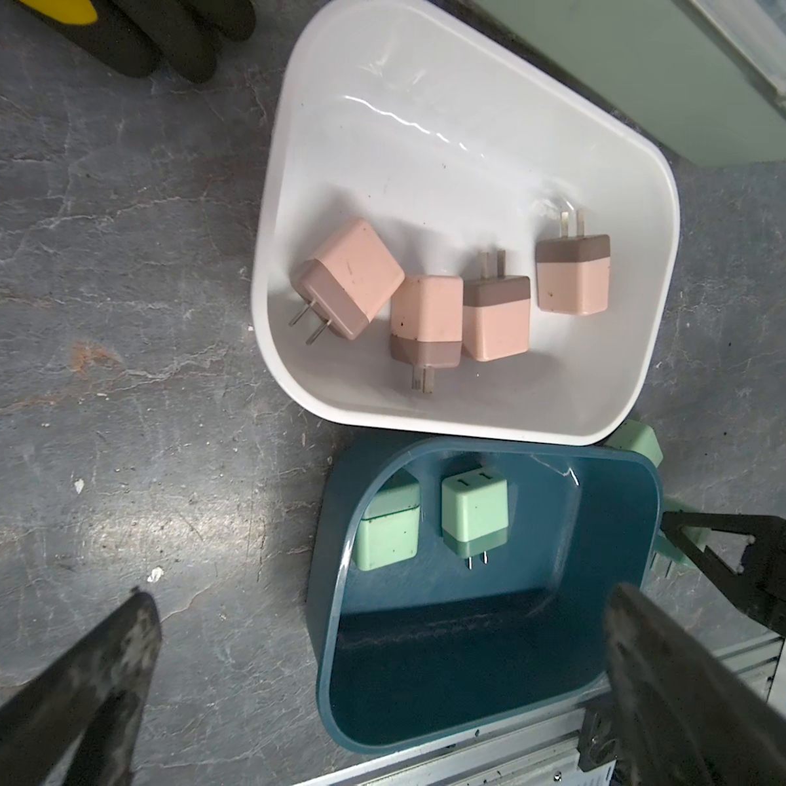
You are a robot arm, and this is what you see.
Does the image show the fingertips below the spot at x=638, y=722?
No
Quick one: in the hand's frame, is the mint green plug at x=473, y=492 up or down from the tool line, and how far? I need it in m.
0.101 down
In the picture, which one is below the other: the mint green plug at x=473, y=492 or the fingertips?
The fingertips
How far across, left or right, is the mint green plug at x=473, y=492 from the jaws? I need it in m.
0.065 right
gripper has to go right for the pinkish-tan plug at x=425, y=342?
Yes
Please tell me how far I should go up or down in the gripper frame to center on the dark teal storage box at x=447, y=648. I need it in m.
0.207 down
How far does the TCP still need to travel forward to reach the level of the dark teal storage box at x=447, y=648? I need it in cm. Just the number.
13.4
